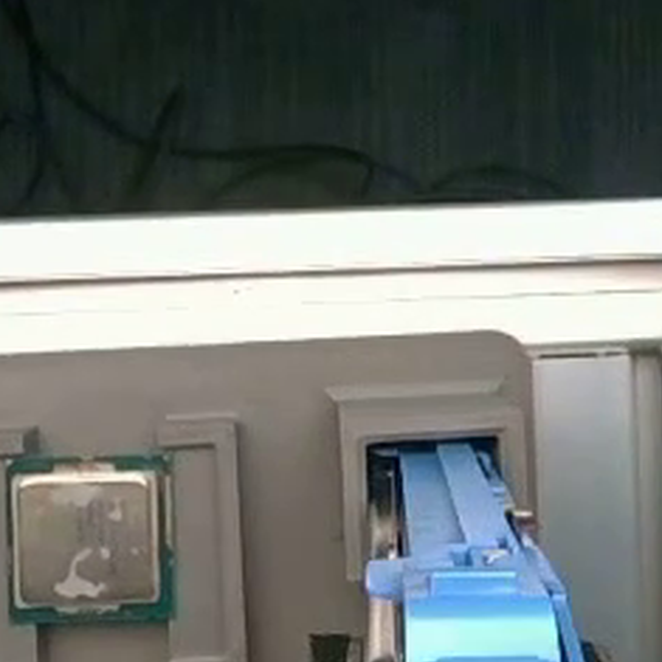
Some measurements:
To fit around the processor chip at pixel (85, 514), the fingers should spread 0.035m.
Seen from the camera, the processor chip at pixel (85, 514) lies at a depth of 0.250m.
